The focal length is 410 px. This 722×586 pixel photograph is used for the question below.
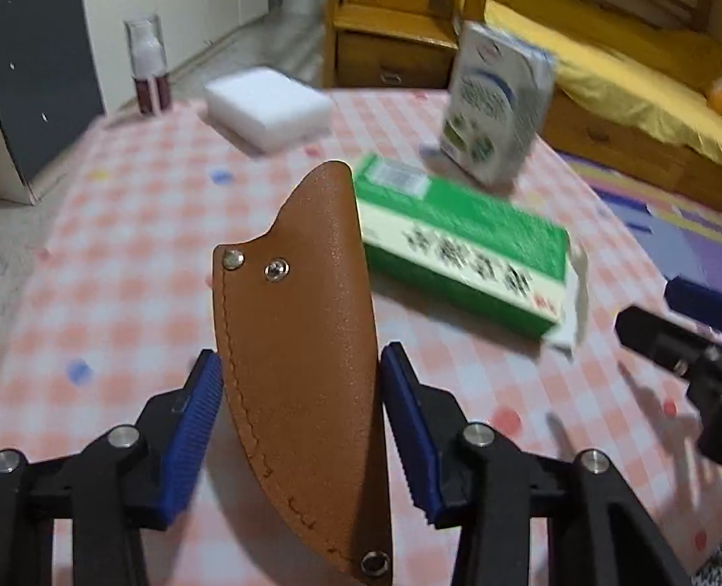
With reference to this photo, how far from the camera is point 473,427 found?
82mm

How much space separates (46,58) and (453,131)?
101.9 centimetres

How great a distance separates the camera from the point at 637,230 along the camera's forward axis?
104.3cm

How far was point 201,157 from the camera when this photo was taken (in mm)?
275

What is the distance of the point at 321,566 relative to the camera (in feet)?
0.408

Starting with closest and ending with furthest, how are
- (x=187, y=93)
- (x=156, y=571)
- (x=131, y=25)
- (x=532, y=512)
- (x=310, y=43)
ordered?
(x=532, y=512) → (x=156, y=571) → (x=131, y=25) → (x=187, y=93) → (x=310, y=43)

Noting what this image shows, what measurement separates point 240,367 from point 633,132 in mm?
1545

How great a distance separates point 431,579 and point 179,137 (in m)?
0.336

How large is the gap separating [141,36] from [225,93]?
96 millimetres

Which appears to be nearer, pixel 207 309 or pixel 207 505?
pixel 207 505

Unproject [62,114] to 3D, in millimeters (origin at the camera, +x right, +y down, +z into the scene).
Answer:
(-785, -472, 799)

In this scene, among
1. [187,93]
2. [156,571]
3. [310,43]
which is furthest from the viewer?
[310,43]

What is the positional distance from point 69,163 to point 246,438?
1.174m

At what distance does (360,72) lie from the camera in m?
1.301

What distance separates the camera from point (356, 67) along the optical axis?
1288 mm

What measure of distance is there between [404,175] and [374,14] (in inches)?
52.84

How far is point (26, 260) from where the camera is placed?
0.693 metres

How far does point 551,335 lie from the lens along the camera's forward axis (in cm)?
20.7

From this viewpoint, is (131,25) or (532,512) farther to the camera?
(131,25)

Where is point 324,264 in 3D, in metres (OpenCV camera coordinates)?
(-0.012, -0.009, 0.131)

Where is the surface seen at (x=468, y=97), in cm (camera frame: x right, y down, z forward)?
(8.4, -14.2, 27.2)

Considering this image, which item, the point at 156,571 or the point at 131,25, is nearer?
the point at 156,571

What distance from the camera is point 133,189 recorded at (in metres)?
0.244
